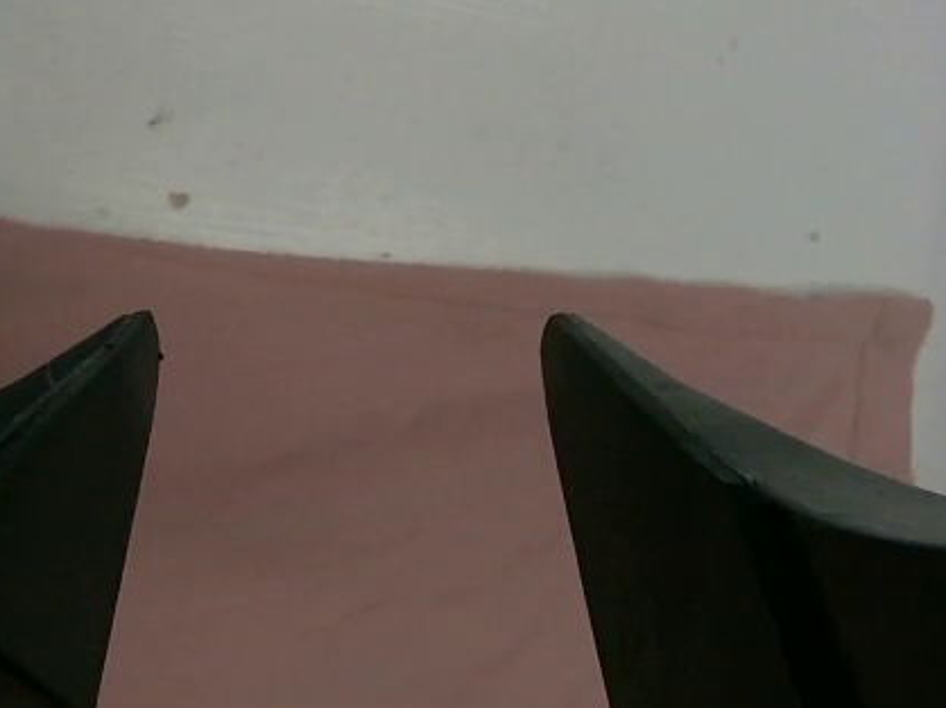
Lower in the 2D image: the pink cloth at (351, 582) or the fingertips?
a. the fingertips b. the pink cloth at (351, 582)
b
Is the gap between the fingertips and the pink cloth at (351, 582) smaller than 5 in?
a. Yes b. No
b
